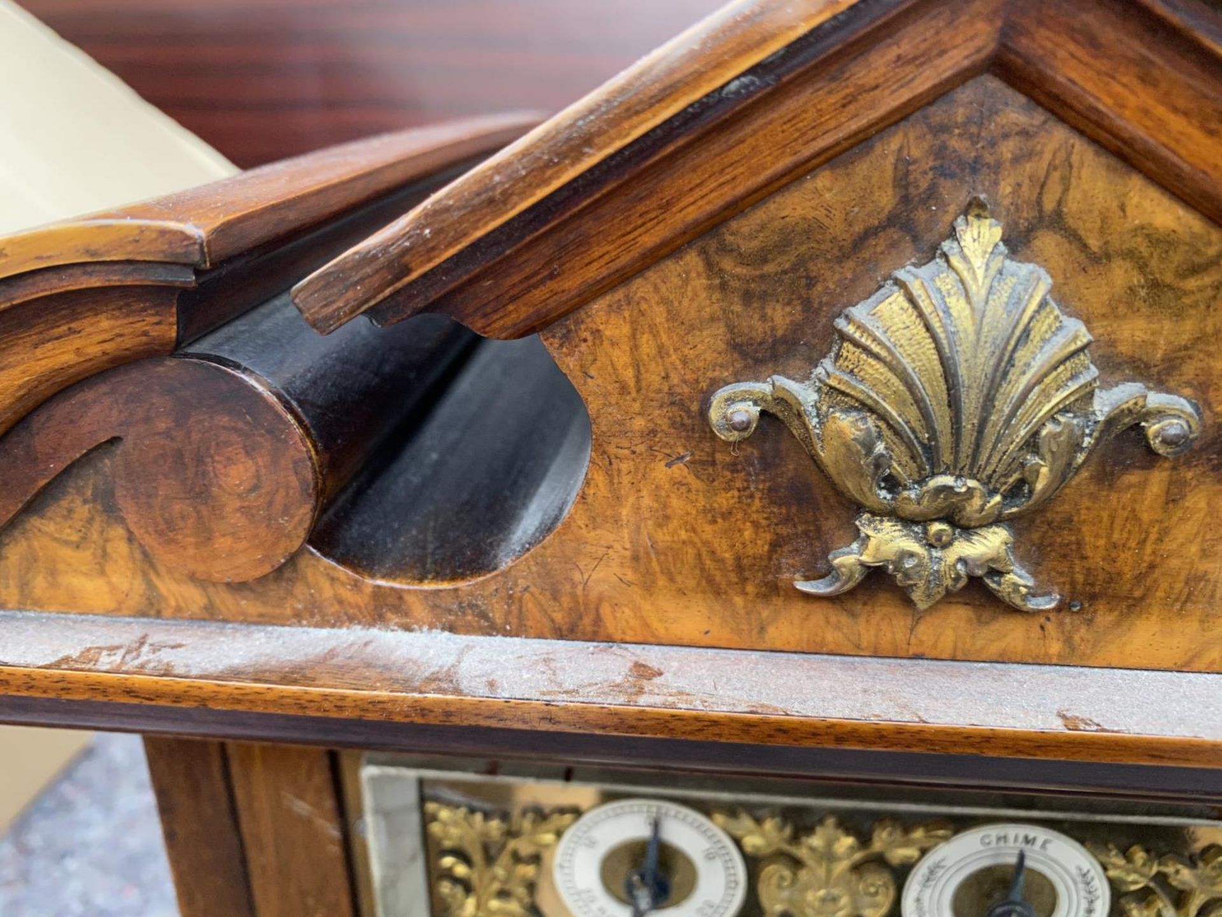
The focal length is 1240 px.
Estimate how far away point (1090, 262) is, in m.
0.181
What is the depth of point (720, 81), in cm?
17.0
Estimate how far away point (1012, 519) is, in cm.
19.4
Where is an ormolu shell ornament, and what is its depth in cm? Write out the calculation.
Position in the image: (955, 418)
Edges: (797, 583), (1090, 337)
Size in the image = sqrt((1090 - 797)^2 + (583 - 337)^2) = 383 px
Real size ≈ 5.7 cm
Depth = focal length * real size / size in the image = 1240 * 5.7 / 383 = 18.5 cm
